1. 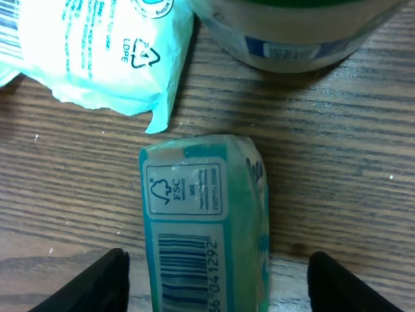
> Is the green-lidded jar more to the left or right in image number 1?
right
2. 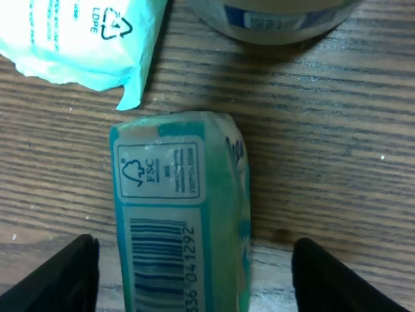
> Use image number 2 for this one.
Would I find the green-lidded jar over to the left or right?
right
